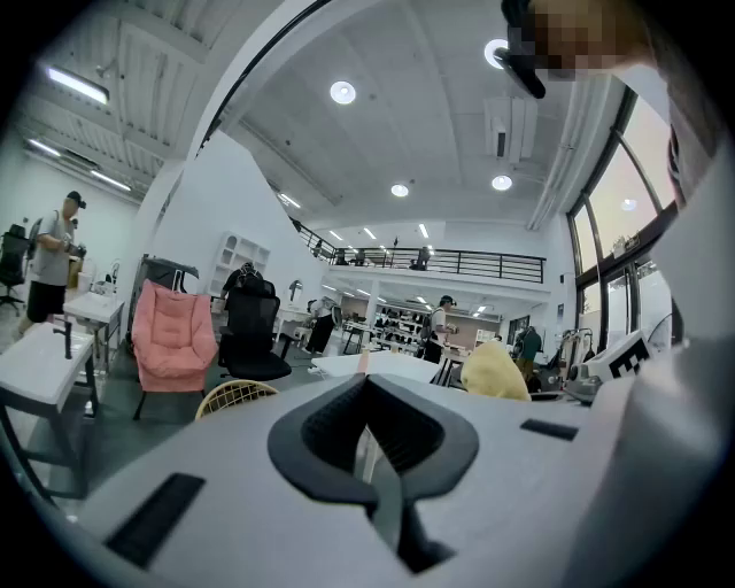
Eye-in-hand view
Tell me if the spot at <299, 269> is beyond 20 feet from the camera.
Answer: no
What's the distance to the spot at <211, 233> from the camera position?
Answer: roughly 7.7 feet
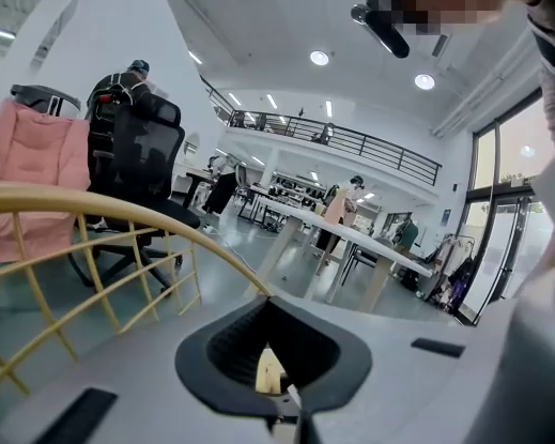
Tell me if the spot at <203, 120> is beyond 4.5 feet from the camera.
Answer: yes
What's the distance to the spot at <395, 295> from the camera position?
Answer: roughly 8.0 feet
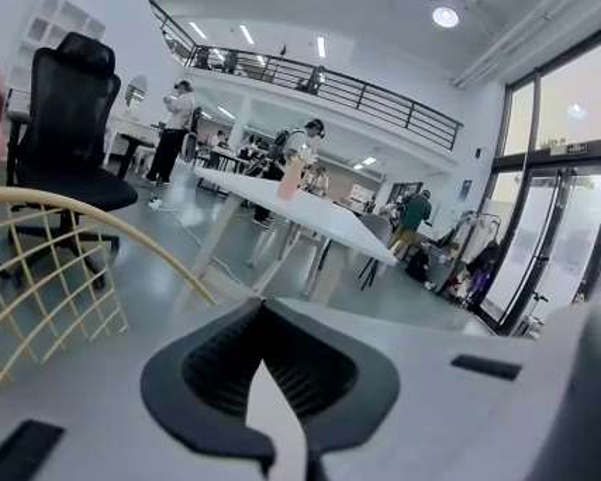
Tell me if the spot at <292, 100> is beyond 10 feet from the camera.
Answer: yes
What's the distance to the spot at <400, 263> from the camera position?
Answer: roughly 15.1 feet
